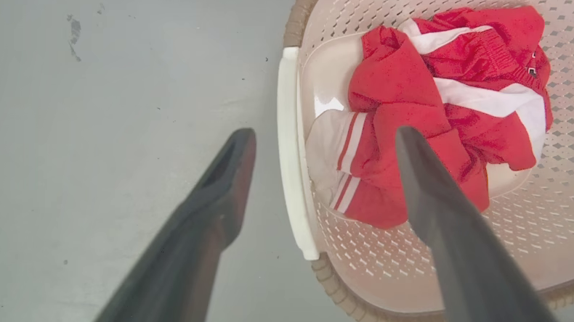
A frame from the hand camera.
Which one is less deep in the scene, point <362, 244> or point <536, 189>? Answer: point <362, 244>
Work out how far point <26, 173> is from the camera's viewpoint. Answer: 35.8 centimeters
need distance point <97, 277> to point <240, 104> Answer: 20.5 centimeters
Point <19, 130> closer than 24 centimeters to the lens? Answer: no
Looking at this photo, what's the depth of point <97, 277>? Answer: 36.2 centimeters
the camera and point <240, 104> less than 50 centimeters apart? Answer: yes
